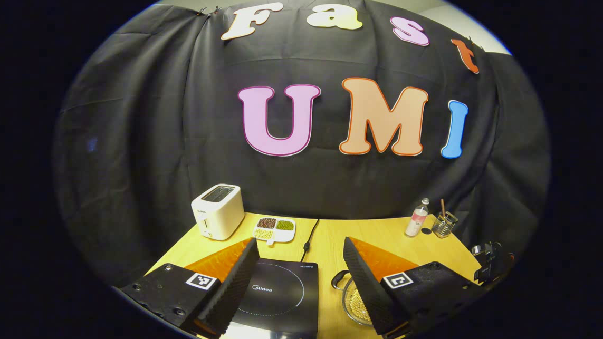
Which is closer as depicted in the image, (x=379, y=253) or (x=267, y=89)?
(x=379, y=253)

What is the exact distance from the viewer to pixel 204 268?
8.1cm

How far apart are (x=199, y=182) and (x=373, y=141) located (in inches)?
30.50

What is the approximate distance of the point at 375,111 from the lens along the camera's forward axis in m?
0.512

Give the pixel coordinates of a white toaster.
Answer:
(217, 211)

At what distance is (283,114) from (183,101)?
0.492m

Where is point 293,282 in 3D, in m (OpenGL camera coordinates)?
(-0.018, -0.311, -0.322)

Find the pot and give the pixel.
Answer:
(355, 302)

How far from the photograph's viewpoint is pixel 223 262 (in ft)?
0.308

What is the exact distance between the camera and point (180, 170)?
0.627m

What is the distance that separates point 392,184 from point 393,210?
164 mm

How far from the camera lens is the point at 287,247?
529 millimetres

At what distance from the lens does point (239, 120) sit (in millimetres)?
597

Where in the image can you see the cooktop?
[279,294]

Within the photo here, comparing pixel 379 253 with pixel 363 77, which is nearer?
pixel 379 253

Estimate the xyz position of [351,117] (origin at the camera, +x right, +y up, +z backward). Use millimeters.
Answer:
(169, 199, -531)

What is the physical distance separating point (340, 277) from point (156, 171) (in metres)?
0.801

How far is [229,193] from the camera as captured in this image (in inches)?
23.39

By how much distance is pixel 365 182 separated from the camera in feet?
2.070

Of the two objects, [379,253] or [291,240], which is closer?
[379,253]
